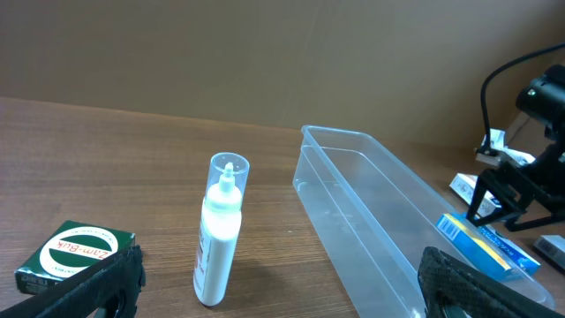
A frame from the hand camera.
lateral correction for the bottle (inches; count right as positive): -1.8
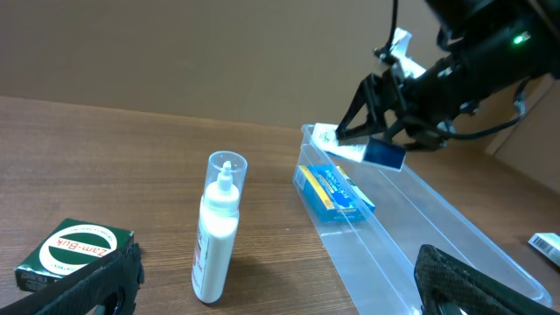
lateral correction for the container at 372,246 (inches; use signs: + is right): 3.5
